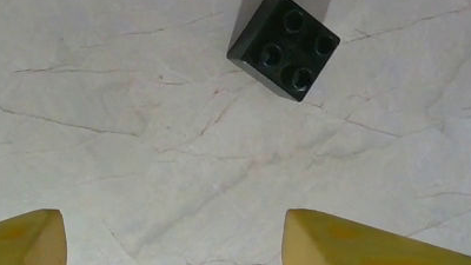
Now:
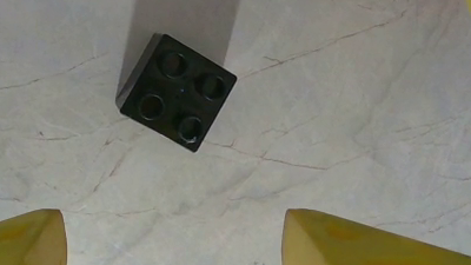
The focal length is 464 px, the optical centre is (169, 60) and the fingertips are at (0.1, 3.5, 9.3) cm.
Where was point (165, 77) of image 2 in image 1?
[284, 31]
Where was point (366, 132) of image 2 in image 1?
[437, 106]
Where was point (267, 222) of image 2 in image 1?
[346, 179]
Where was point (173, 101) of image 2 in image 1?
[287, 53]
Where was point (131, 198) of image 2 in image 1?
[231, 144]
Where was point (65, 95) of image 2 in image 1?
[184, 45]
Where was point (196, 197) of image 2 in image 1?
[287, 149]
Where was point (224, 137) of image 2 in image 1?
[315, 97]
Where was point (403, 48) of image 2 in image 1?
out of view
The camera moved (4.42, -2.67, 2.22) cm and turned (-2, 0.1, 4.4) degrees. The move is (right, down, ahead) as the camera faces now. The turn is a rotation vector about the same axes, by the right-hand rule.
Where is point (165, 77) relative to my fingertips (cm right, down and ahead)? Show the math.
Same point in image 1: (284, 31)
Lens distortion: small
Without the rotation = (284, 31) rotated by (2, -0.1, -4.4) degrees = (280, 6)
Parallax in x = 280 - 165 = 115 px
Pixels from centre = 280 - 169 = 111 px
Depth = (focal length * move right - pixels from centre * move ahead) / parallax = (464 * 4.42 - 111 * 2.22) / 115 = (2050.88 - 246.42) / 115 = 1804.46 / 115 = 15.7 cm
Right of the camera = (x - centre x) * depth / focal length = (165 - 169) * 15.7 / 464 = -0.1 cm
Down from the camera = (y - centre y) * depth / focal length = (77 - 60) * 15.7 / 464 = 0.6 cm
From the fingertips = (right, down, depth) - fingertips = (-0.1, 0.6, 15.7) - (0.1, 3.5, 9.3) = (-0.2, -2.9, 6.4) cm
Would the fingertips close on that exact spot? no
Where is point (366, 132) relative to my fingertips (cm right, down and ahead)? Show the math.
Same point in image 1: (437, 106)
Lens distortion: small
Without the rotation = (437, 106) rotated by (2, -0.1, -4.4) degrees = (437, 69)
Parallax in x = 437 - 366 = 71 px
Pixels from centre = 437 - 169 = 268 px
Depth = (focal length * move right - pixels from centre * move ahead) / parallax = (464 * 4.42 - 268 * 2.22) / 71 = (2050.88 - 594.96) / 71 = 1455.92 / 71 = 20.5 cm
Right of the camera = (x - centre x) * depth / focal length = (366 - 169) * 20.5 / 464 = 8.7 cm
Down from the camera = (y - centre y) * depth / focal length = (132 - 60) * 20.5 / 464 = 3.2 cm
From the fingertips = (right, down, depth) - fingertips = (8.7, 3.2, 20.5) - (0.1, 3.5, 9.3) = (8.6, -0.3, 11.2) cm
Would the fingertips close on that exact spot? no
